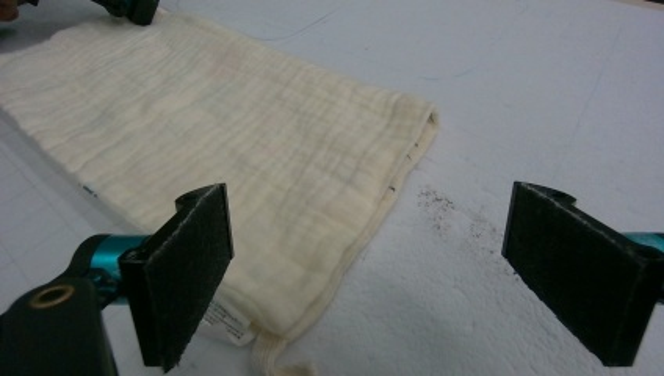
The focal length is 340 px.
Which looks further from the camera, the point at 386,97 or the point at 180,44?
the point at 180,44

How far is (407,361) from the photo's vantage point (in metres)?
0.118

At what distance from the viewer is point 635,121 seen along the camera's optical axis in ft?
0.630

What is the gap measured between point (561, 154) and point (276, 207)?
0.494 feet

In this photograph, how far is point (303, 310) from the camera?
130mm

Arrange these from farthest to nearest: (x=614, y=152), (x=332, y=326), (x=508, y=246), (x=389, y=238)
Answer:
(x=614, y=152) > (x=389, y=238) > (x=332, y=326) > (x=508, y=246)

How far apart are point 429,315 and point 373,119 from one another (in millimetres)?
112

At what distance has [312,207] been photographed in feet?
0.530

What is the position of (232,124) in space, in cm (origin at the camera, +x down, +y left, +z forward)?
(-3.7, 5.9, 20.2)

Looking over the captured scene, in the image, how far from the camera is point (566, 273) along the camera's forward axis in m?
0.075

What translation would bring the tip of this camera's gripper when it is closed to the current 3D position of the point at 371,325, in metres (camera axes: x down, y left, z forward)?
(0.045, -0.006, 0.014)

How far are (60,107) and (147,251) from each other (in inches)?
8.62

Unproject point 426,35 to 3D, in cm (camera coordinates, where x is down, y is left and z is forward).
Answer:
(-11.8, -7.4, 26.3)

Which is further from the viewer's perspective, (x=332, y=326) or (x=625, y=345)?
(x=332, y=326)

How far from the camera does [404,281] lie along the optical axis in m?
0.137

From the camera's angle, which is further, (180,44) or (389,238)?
(180,44)

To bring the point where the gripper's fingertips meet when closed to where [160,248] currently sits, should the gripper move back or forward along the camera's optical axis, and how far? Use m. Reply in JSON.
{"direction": "back", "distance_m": 0.047}

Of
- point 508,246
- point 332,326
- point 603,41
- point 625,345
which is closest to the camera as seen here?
point 625,345

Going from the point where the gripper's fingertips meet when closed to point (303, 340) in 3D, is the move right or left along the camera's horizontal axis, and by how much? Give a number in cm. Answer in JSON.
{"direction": "left", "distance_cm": 1.9}

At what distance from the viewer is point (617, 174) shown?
0.550 feet

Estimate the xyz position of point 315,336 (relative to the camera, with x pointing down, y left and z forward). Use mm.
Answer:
(54, 6, 124)

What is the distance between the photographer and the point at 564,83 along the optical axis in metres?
0.217

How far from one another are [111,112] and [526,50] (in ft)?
0.938

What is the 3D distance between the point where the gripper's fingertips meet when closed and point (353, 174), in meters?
0.063

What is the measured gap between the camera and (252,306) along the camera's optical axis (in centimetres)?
13.2

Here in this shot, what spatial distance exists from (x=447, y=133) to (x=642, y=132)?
107 millimetres

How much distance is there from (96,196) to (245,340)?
0.111 m
